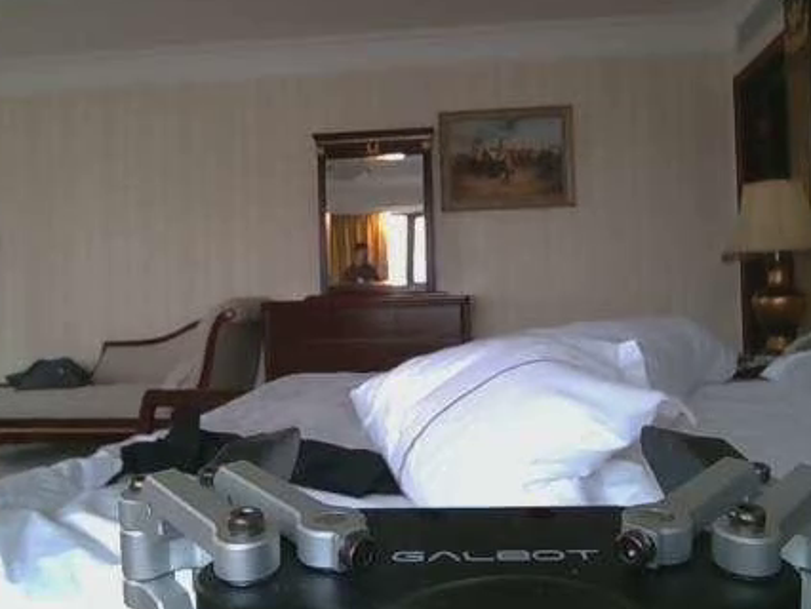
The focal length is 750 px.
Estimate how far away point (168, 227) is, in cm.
449.3
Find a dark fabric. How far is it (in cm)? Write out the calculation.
Pixel: (61, 373)
Edges: (12, 373), (90, 373)
Size in the image = 90 - 12 = 78 px
Actual size ≈ 43.4 cm
Depth = focal length · actual size / size in the image = 750 · 43.4 / 78 = 417.3 cm
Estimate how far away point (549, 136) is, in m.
4.290
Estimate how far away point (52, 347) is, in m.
4.529
